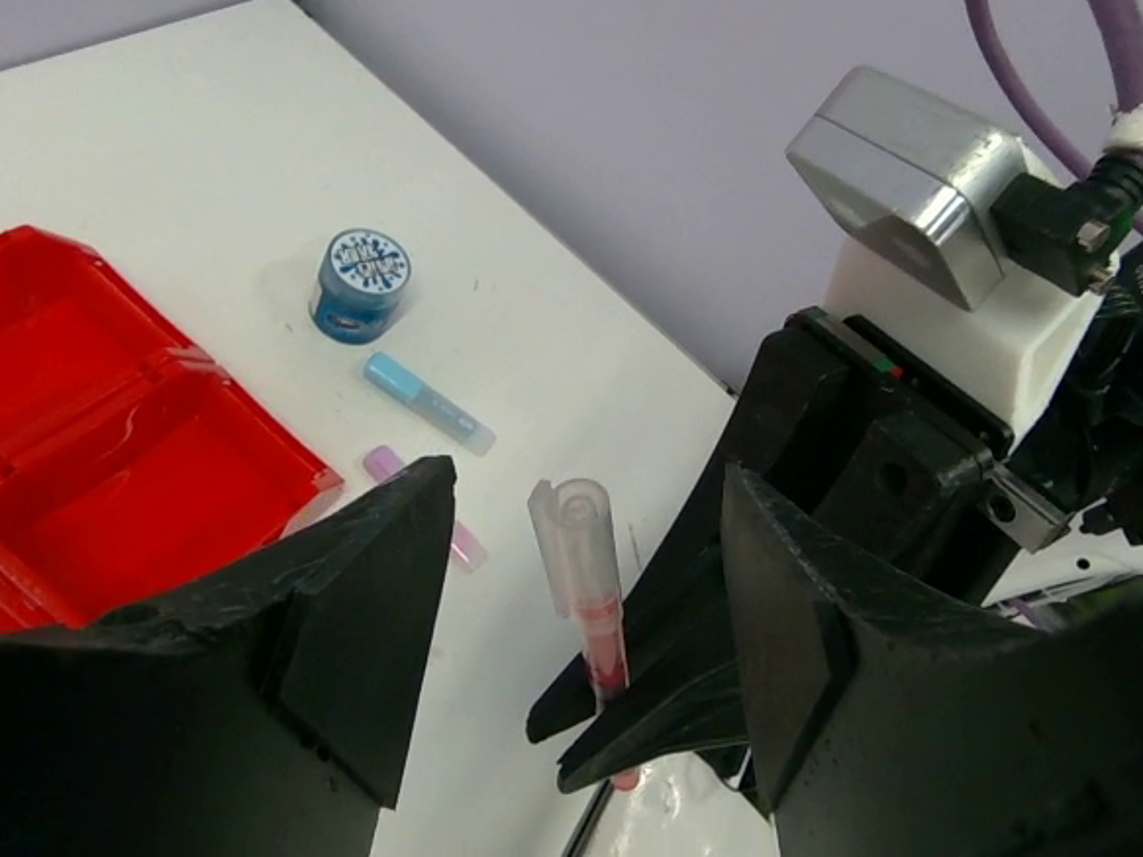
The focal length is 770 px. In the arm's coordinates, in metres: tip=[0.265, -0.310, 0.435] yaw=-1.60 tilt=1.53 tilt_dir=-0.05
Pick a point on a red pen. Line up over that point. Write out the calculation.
Red pen: pixel (577, 593)
Spot straight below the gripper: (260, 800)
Error right in the image ≈ 0.007 m
Error up in the image ≈ -0.017 m (measured parallel to the ground, though from here the point appears above the landing spot)
Image right, in the arm's axes = (cos(yaw), sin(yaw)) = (cos(-1.60), sin(-1.60)) = (-0.029, -1.000)
Image up, in the arm's axes = (-sin(yaw), cos(yaw)) = (1.000, -0.029)
Move = error right × image right + error up × image up = 0.007 × (-0.029, -1.000) + (-0.017) × (1.000, -0.029) = (-0.017, -0.007) m
New position = tip + move = (0.265, -0.310) + (-0.017, -0.007) = (0.248, -0.317) m
Length of the move = √((-0.017)² + (-0.007)²) = 0.018 m
Lined up already (within 0.02 m)? 0.018 < 0.02, so yes
